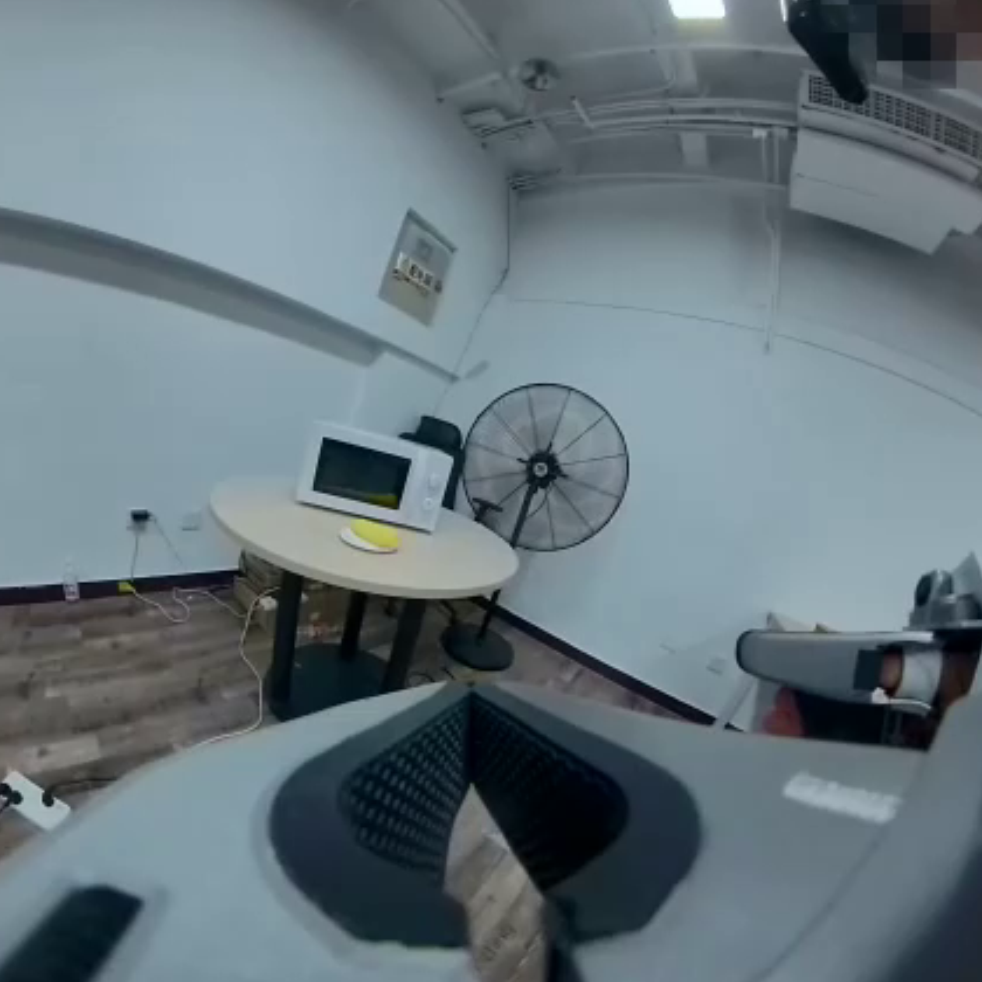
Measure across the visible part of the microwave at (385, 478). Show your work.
True size ≈ 42.2 cm
Edges: (305, 460), (442, 492)
Apparent size = √((442 − 305)² + (492 − 460)²) = 141 px
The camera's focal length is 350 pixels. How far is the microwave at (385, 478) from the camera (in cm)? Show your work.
Distance = focal length × true size ÷ apparent size = 350 × 42.2 ÷ 141 = 104.8 cm
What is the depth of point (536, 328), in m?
2.117
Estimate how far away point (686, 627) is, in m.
1.679
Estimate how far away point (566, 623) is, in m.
2.055
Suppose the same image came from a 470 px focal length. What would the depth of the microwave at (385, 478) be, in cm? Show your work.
Distance = focal length × true size ÷ apparent size = 470 × 42.2 ÷ 141 = 140.7 cm
